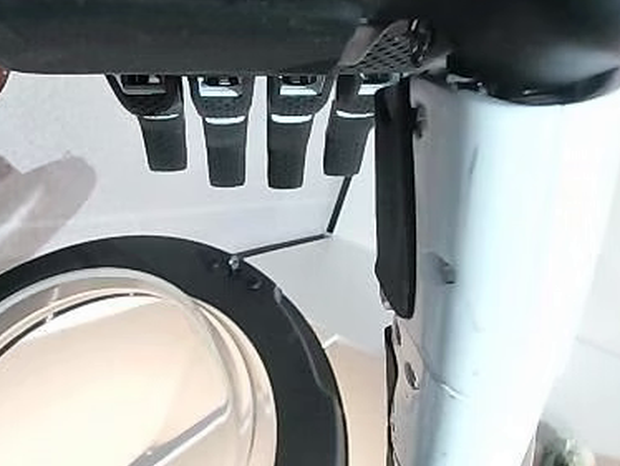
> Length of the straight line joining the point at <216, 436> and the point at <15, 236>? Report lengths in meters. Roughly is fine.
~0.54 m
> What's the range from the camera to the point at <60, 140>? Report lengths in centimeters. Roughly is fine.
~79 cm
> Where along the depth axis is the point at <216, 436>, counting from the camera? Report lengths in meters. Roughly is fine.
~0.42 m
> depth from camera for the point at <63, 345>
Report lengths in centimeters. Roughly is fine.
~50 cm
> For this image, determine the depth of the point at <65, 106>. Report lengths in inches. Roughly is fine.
~30 in
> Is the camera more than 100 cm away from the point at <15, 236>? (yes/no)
no
